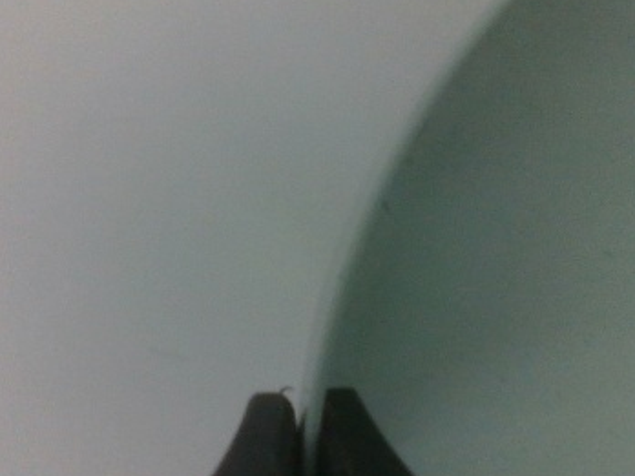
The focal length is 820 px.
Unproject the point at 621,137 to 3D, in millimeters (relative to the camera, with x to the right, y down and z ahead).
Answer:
(55, -18, 153)

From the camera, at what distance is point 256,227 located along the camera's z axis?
0.721 feet

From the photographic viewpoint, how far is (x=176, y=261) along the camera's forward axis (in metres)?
0.215

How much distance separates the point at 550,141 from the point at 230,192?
0.094 m

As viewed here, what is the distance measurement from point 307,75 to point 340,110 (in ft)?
0.042

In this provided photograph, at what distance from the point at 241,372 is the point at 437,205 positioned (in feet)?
0.311

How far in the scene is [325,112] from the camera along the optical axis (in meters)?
0.224

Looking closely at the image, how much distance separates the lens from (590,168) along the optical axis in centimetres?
15.2

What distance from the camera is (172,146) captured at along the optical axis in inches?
8.44

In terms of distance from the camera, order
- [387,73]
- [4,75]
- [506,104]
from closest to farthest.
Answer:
[506,104] < [4,75] < [387,73]

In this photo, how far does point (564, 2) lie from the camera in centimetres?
14.8

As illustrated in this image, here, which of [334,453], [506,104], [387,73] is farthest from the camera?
[387,73]

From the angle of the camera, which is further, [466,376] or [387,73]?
[387,73]

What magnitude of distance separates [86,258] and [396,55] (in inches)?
3.93

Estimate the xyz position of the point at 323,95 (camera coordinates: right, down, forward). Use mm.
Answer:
(2, -39, 224)

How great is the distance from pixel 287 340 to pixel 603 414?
0.296ft

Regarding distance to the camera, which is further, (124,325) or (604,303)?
(124,325)

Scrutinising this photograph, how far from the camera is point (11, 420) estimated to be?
206 millimetres

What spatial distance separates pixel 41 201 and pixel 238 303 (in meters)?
0.057

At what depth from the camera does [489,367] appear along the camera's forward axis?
149mm

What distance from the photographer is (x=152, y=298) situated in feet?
0.699

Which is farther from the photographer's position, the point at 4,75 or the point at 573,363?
the point at 4,75

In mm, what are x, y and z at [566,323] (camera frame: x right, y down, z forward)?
(45, 16, 153)
